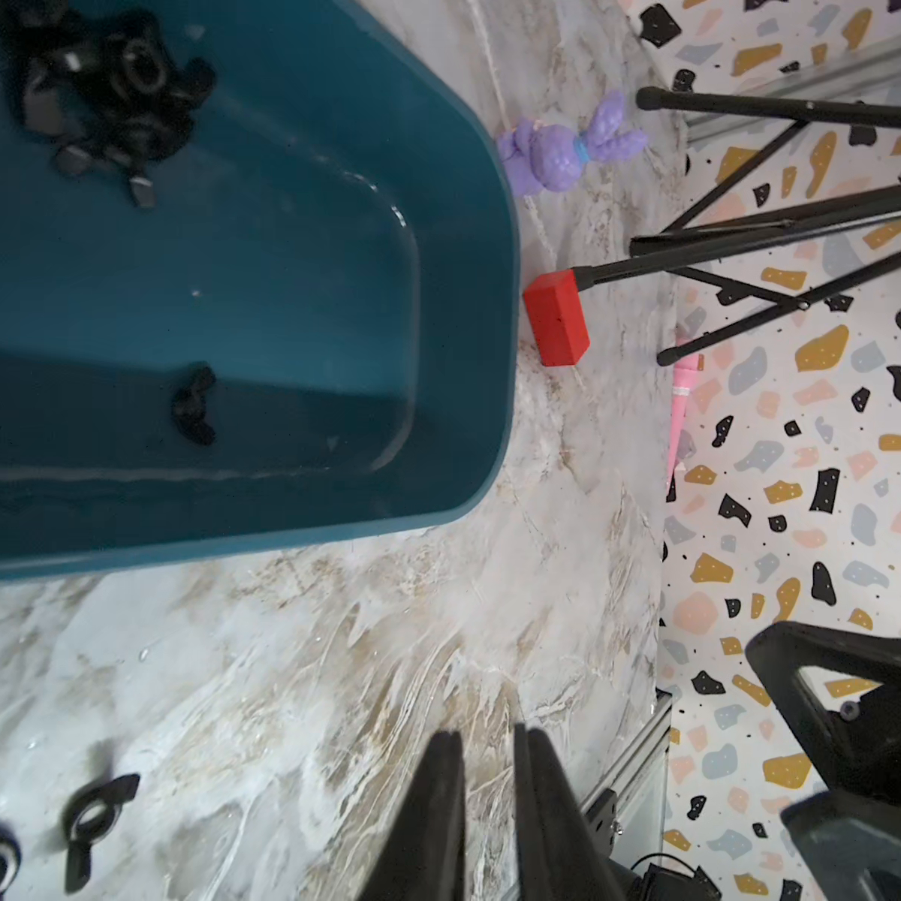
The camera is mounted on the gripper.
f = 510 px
Q1. Using the camera on my hand, how far up or down is the purple rabbit toy from where I point in cm? No need to be exact.
A1. To bring the jaws onto the purple rabbit toy vertically in the wrist view, the gripper should travel 11 centimetres up.

Q2. How far would the fingers have to move in a straight line to touch the red block in cm? No need to be exact.
A2. Distance from the fingertips to the red block: 30 centimetres.

Q3. How much reach is still needed along the approach axis to get level with the purple rabbit toy in cm? No need to be exact.
A3. The forward offset of the purple rabbit toy from the gripper's fingertips along the gripper's pointing direction is 28 centimetres.

Q4. The purple rabbit toy on the left side of the tool? True or false?
A4. false

